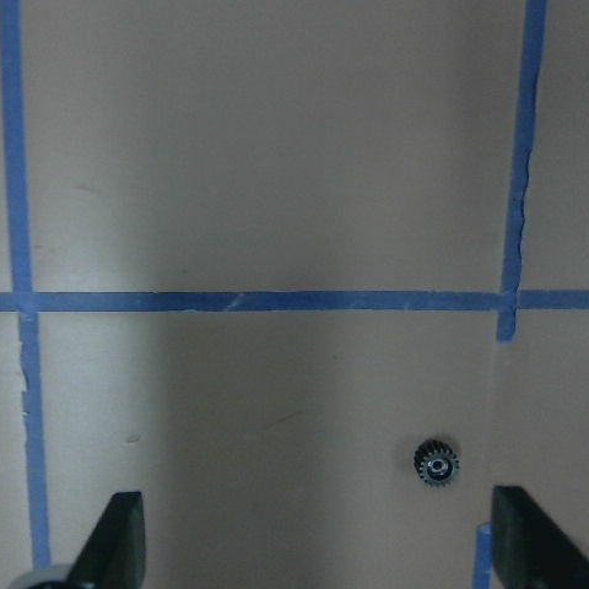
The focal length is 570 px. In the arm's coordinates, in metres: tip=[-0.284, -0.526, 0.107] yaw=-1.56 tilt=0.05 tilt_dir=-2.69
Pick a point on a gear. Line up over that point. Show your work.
Gear: at (436, 463)
Going straight down, the gripper lands at: (290, 367)
Gap right in the image ≈ 0.076 m
Gap up in the image ≈ -0.055 m
Image right, in the arm's axes = (cos(yaw), sin(yaw)) = (cos(-1.56), sin(-1.56)) = (0.011, -1.000)
Image up, in the arm's axes = (-sin(yaw), cos(yaw)) = (1.000, 0.011)
Move = gap right · image right + gap up · image up = 0.076 · (0.011, -1.000) + (-0.055) · (1.000, 0.011) = (-0.054, -0.077) m
Goal = tip + move = (-0.284, -0.526) + (-0.054, -0.077) = (-0.338, -0.603) m
Distance to move = √((-0.054)² + (-0.077)²) = 0.094 m
Lined up before moving (within 0.02 m)? 0.094 ≥ 0.02, so no
